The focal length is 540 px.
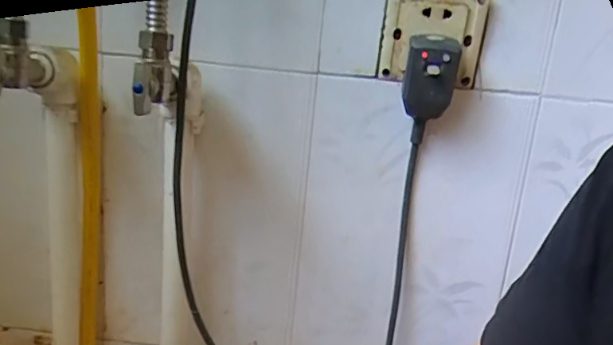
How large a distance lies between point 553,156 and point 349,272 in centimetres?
22.1

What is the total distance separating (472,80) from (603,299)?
28.2 cm

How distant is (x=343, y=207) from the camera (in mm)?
512

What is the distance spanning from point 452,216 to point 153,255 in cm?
31.3

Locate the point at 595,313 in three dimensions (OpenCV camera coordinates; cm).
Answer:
(12.5, 6.1, 23.4)

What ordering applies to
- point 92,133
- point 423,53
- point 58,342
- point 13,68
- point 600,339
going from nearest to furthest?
point 600,339 → point 13,68 → point 423,53 → point 92,133 → point 58,342

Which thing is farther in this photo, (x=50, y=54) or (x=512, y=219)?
(x=512, y=219)

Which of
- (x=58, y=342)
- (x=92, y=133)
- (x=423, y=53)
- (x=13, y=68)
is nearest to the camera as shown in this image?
(x=13, y=68)

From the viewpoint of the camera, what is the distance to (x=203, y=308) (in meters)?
0.54

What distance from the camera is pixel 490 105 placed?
485 millimetres

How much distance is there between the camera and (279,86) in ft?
1.76

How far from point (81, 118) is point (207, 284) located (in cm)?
19.7

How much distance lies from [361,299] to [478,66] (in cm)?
25.4

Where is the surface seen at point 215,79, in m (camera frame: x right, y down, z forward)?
(-0.084, -0.085, 0.496)

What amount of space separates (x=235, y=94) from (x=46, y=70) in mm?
161

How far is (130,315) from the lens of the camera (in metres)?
0.57

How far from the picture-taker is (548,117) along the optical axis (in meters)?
0.49

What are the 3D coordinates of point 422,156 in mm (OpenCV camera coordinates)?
(106, -14, 491)

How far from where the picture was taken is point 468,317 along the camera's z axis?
53.9 cm

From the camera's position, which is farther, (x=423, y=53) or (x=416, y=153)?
(x=416, y=153)

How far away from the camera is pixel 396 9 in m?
0.46

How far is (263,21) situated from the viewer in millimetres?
446

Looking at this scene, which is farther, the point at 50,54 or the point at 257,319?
the point at 257,319
